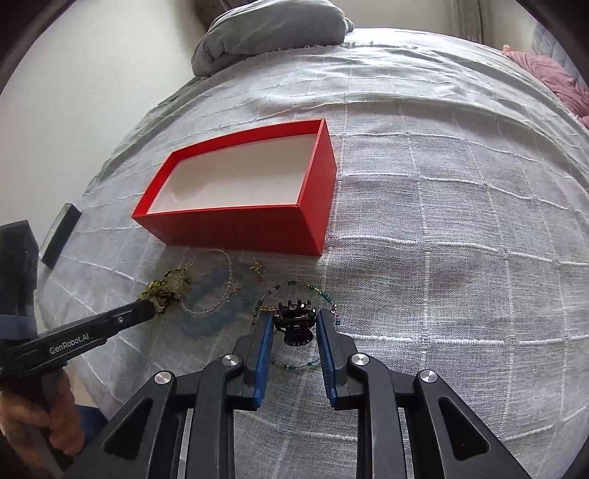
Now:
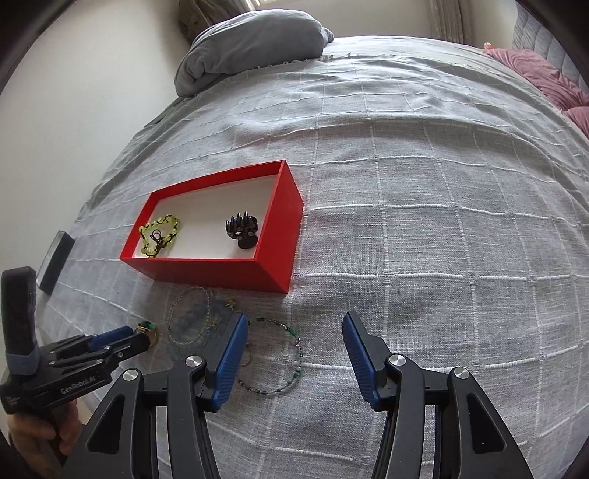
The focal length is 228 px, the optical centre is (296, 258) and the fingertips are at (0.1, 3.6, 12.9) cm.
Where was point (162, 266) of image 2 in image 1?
[181, 221]
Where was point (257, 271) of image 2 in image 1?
[298, 221]
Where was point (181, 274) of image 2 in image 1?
[202, 232]
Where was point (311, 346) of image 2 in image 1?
[348, 314]
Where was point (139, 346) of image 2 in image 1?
[143, 314]
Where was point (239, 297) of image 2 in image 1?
[266, 259]
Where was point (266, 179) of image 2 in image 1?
[304, 138]
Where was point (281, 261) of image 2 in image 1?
[319, 218]
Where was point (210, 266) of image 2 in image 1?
[241, 216]
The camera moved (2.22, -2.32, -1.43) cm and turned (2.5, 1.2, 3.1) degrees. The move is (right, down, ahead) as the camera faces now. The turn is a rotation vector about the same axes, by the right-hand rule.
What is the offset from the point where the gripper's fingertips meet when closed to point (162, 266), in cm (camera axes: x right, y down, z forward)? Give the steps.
Same point in image 1: (181, 221)
Lens distortion: too large to triangulate
Estimated depth ≈ 17.4 cm
Right of the camera ≈ -11.7 cm
Down from the camera ≈ 0.7 cm
From the fingertips = (right, down, depth) − fingertips = (-11.7, 0.7, 17.4) − (0.1, 3.6, 12.9) = (-11.8, -2.9, 4.5) cm
Between the fingers? no
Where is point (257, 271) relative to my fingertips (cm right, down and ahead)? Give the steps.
Same point in image 1: (298, 221)
Lens distortion: small
Corrected for the turn = (298, 221) rotated by (-2.5, -1.2, -3.1) degrees = (292, 231)
Parallax in y = 231 − 271 = -40 px
Pixels from centre = 231 − 258 = -27 px
Depth = (focal length × move down − pixels from centre × move ahead) ÷ parallax = (228 × (-2.32) − (-27) × (-1.43)) ÷ (-40) = (-528.96 − 38.61) ÷ (-40) = -567.57 ÷ (-40) = 14.2 cm
Right of the camera = (x − centre x) × depth ÷ focal length = (257 − 296) × 14.2 ÷ 228 = -2.4 cm
Down from the camera = (y − centre y) × depth ÷ focal length = (271 − 258) × 14.2 ÷ 228 = 0.8 cm
From the fingertips = (right, down, depth) − fingertips = (-2.4, 0.8, 14.2) − (0.1, 3.6, 12.9) = (-2.5, -2.8, 1.3) cm
Between the fingers? no
